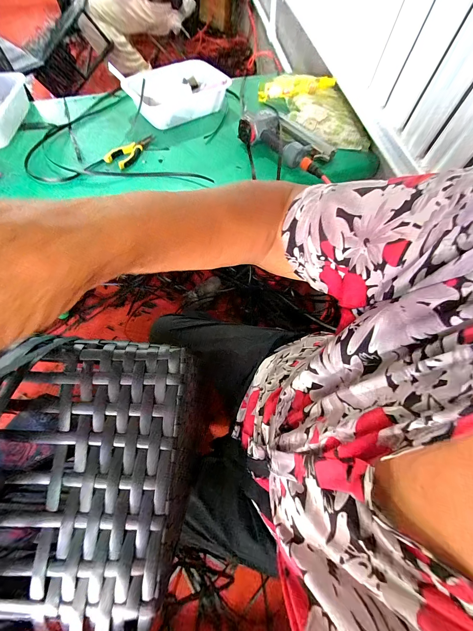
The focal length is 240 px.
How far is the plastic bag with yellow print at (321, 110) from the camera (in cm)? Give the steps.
Edge pixels: (277, 76), (366, 151)
True span across the view ≈ 32.8 cm
Span in pixels = √((366 - 277)² + (151 - 76)²) = 116 px
Depth = focal length × true span / span in pixels = 240 × 32.8 / 116 = 67.9 cm
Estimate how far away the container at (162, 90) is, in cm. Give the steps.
Edge pixels: (120, 87), (231, 83)
True span across the view ≈ 32.7 cm
Span in pixels = √((231 - 120)² + (87 - 83)²) = 111 px
Depth = focal length × true span / span in pixels = 240 × 32.7 / 111 = 70.7 cm
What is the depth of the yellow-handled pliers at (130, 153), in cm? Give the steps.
Edge pixels: (102, 159), (152, 139)
True span across the view ≈ 14.4 cm
Span in pixels = √((152 - 102)² + (159 - 139)²) = 54 px
Depth = focal length × true span / span in pixels = 240 × 14.4 / 54 = 64.0 cm
